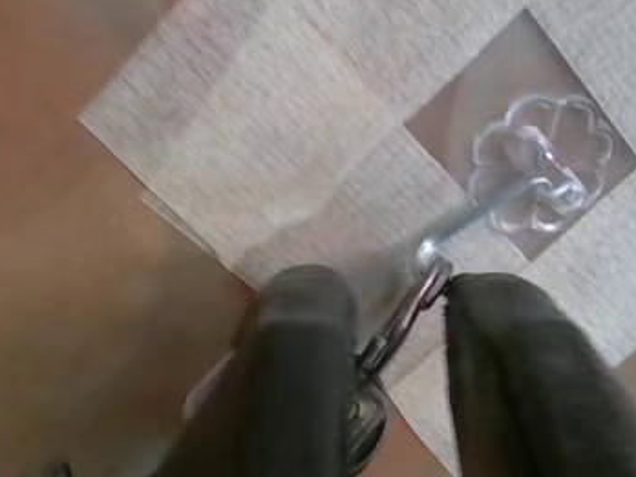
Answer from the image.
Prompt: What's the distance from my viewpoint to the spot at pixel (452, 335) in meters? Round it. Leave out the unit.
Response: 0.10

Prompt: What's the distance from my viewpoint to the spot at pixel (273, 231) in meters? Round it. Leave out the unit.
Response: 0.11

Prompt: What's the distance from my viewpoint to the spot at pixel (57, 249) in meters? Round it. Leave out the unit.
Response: 0.10

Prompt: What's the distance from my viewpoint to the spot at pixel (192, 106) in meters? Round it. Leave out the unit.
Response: 0.10

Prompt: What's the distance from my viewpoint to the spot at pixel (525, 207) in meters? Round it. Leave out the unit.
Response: 0.12

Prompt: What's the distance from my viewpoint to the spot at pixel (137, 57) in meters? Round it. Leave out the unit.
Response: 0.09

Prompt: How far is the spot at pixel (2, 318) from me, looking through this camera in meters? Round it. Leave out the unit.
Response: 0.10

